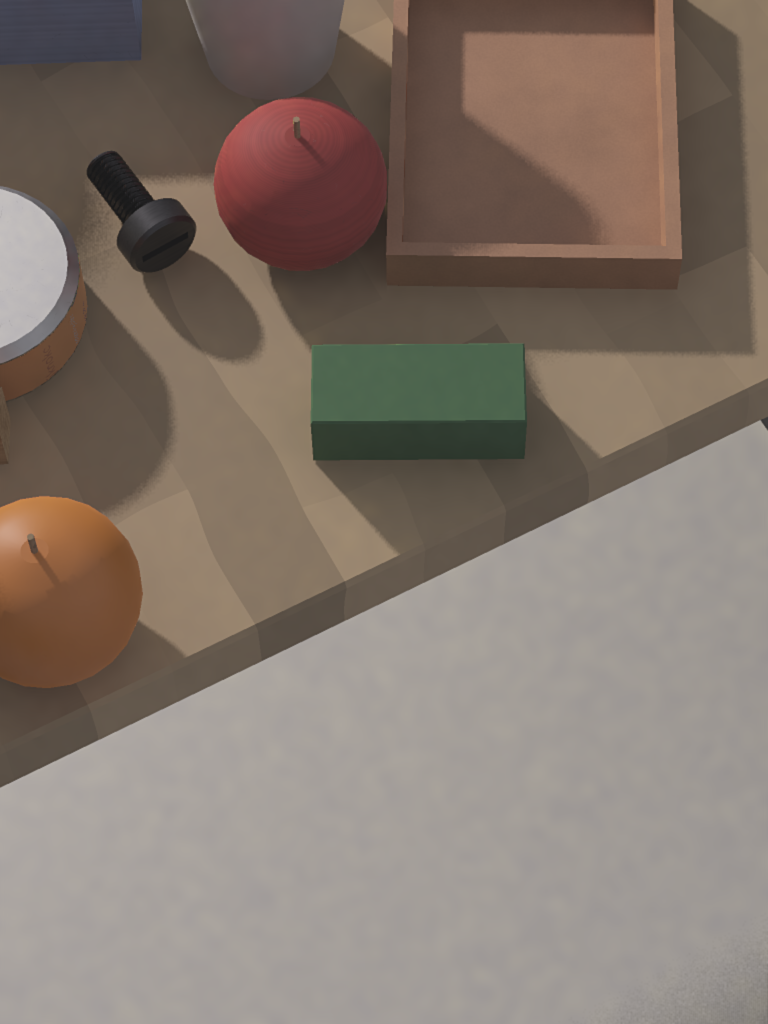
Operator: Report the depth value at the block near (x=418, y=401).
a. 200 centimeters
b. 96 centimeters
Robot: b. 96 centimeters
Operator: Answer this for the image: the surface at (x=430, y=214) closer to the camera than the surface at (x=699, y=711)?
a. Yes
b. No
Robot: a. Yes
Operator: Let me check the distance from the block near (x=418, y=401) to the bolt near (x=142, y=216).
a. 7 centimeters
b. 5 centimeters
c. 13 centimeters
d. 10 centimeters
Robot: c. 13 centimeters
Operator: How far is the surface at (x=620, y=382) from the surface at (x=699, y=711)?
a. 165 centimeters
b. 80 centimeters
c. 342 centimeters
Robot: b. 80 centimeters
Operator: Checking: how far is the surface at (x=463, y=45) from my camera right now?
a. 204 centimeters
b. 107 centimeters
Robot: b. 107 centimeters
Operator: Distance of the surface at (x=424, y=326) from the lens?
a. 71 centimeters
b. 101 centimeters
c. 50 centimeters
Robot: b. 101 centimeters
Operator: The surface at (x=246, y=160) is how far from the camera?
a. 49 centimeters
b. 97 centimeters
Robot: b. 97 centimeters
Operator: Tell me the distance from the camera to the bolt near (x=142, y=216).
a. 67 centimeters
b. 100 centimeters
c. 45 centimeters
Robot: b. 100 centimeters
